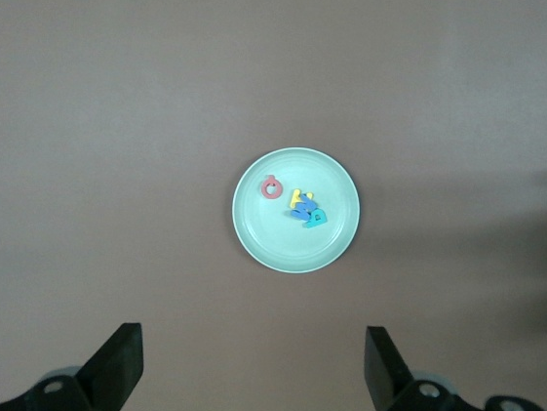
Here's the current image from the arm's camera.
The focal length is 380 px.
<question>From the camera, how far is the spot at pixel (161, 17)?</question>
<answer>Depth: 57.8 centimetres.</answer>
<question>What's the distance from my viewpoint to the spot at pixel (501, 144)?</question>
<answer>That's 60.2 centimetres.</answer>
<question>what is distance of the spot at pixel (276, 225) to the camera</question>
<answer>The spot at pixel (276, 225) sits about 61.8 centimetres away.</answer>
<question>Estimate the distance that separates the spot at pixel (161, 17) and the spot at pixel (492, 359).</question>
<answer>roughly 79.3 centimetres</answer>
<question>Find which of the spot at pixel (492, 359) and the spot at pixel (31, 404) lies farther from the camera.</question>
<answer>It's the spot at pixel (492, 359).</answer>
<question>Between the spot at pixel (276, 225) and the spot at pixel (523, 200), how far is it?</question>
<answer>The distance is about 41.0 centimetres.</answer>
